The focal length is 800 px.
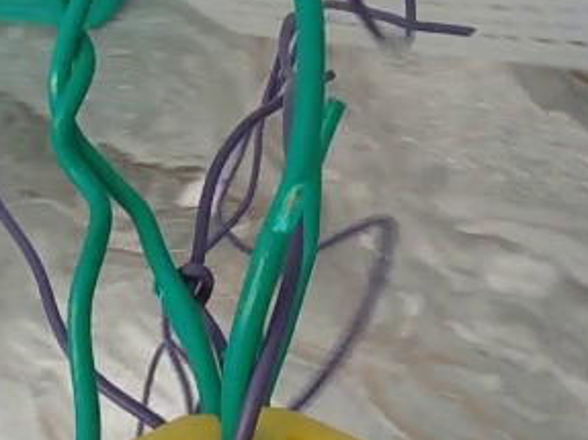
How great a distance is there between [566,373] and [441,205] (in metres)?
0.073

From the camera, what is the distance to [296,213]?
9.5 centimetres

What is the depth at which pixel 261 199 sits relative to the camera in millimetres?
330

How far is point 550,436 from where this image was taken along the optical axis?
0.841ft

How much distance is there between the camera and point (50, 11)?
392 millimetres

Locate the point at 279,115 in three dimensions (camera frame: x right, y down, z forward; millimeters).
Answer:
(-6, -45, 344)

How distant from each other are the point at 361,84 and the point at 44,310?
168 millimetres

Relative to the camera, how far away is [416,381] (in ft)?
0.909

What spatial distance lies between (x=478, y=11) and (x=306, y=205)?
0.616 feet

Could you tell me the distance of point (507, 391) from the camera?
0.266 meters

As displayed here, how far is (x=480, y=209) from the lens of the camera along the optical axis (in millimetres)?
295

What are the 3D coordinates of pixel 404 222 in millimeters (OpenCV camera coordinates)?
(41, 0, 304)

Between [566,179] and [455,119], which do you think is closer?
[566,179]

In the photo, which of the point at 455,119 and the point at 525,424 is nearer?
the point at 525,424

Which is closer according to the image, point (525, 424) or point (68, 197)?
point (525, 424)

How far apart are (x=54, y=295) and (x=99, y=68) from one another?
123 mm

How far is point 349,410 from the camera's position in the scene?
0.920 ft

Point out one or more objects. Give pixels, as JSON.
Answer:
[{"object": "tangled cables", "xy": [283, 70]}]
